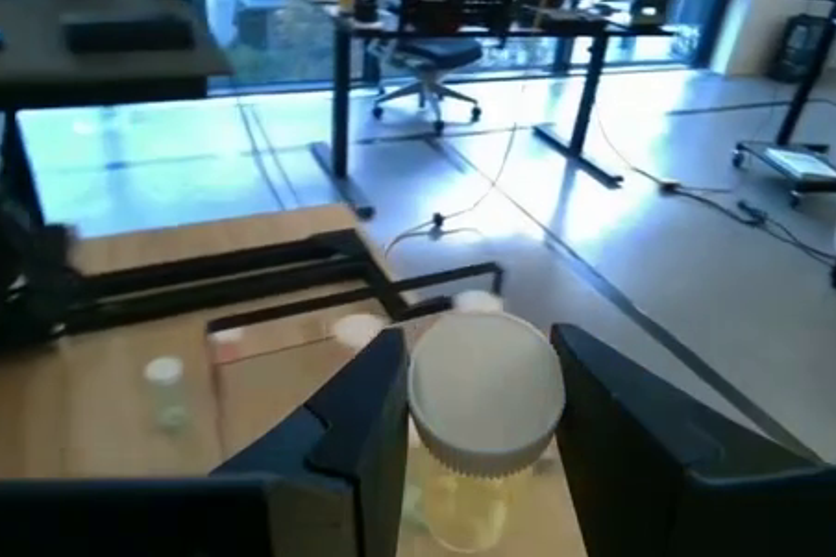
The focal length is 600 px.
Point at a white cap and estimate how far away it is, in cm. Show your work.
Pixel: (485, 371)
Edge pixels: (486, 313), (486, 476)
Size in pixels = 476 - 313 = 163 px
Physical size ≈ 2.6 cm
Distance = focal length · physical size / size in pixels = 600 · 2.6 / 163 = 9.6 cm
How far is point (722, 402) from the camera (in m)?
1.801
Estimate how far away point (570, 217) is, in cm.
274.8
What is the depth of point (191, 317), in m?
0.620
